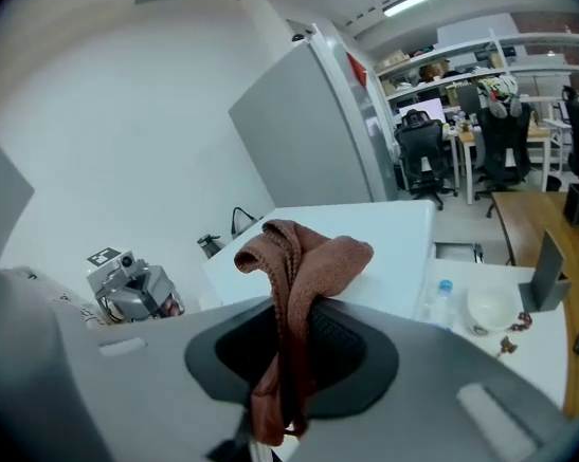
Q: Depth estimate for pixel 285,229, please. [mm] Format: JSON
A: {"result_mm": 113}
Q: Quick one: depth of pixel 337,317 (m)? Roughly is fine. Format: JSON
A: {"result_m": 0.08}
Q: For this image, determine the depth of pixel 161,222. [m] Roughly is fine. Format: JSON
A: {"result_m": 0.65}
